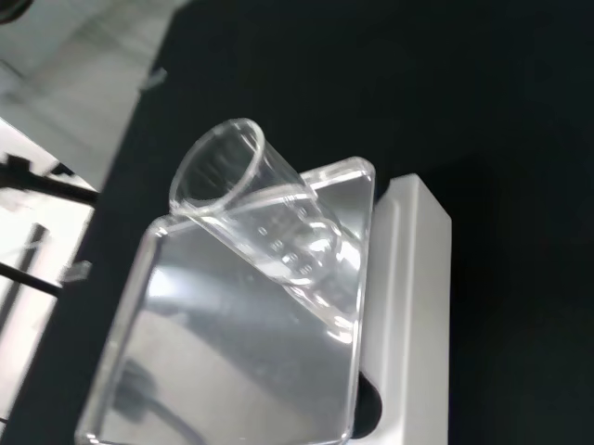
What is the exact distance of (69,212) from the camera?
89.11 inches

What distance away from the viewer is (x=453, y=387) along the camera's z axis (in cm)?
31.0

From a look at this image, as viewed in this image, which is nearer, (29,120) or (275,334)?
(275,334)

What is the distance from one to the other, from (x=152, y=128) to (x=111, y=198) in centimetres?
10.2

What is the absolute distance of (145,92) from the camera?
0.766 m

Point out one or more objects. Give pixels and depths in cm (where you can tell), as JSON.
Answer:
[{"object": "small clear glass beaker", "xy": [270, 231]}, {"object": "white electronic balance", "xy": [408, 307], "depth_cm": 28.2}]

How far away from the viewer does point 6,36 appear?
110.6 centimetres

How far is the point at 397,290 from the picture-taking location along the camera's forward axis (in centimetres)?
28.9

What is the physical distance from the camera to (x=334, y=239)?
308mm

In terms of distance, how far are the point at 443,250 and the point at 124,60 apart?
38.63 inches

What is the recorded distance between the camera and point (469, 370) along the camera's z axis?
1.013 feet

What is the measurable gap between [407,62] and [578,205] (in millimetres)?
207

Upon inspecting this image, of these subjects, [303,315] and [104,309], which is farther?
[104,309]

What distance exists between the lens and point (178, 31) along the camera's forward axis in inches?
31.69

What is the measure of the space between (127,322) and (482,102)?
11.27 inches

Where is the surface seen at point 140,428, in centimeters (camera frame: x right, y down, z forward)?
(-8.9, 11.6, 32.2)

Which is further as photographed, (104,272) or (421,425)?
(104,272)

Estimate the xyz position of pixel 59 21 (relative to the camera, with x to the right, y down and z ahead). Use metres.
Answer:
(-0.451, -0.381, 1.078)
